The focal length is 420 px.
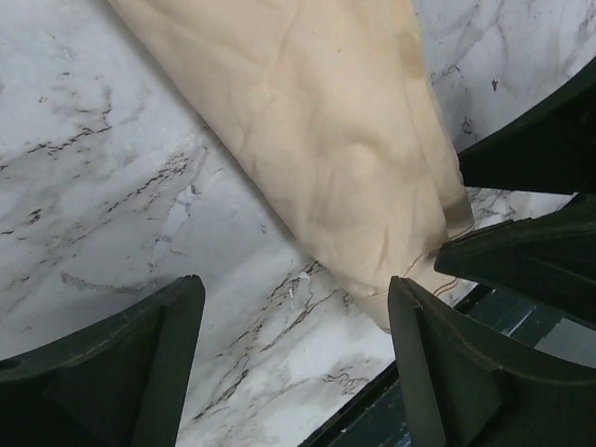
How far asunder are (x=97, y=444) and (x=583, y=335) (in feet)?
1.955

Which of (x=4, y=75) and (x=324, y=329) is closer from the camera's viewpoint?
(x=4, y=75)

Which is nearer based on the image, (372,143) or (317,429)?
(372,143)

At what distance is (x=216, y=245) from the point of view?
0.537 ft

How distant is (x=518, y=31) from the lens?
0.806ft

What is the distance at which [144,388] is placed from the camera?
0.323 feet

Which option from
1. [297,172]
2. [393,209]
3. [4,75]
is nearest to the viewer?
[4,75]

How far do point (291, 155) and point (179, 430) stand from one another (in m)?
0.125

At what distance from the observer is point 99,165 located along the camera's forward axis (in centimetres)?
13.1

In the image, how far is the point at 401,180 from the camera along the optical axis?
17.9cm

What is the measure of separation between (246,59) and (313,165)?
4.6cm

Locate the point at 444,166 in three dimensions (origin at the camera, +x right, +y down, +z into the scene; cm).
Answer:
(7.1, -2.7, 20.0)

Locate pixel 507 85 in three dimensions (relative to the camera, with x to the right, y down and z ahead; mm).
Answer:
(130, -86, 254)

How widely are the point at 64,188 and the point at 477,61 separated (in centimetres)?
21.4

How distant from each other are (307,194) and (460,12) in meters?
0.132

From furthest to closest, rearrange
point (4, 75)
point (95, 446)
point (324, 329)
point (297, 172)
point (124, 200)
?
point (324, 329) → point (297, 172) → point (124, 200) → point (4, 75) → point (95, 446)

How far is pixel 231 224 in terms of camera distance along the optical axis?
0.541ft

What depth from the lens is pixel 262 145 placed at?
0.150 m

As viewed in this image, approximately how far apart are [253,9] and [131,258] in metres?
0.090

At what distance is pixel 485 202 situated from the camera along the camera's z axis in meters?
0.277

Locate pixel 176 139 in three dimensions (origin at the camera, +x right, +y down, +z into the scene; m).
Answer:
(-0.041, -0.028, 0.143)

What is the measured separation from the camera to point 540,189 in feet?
0.734
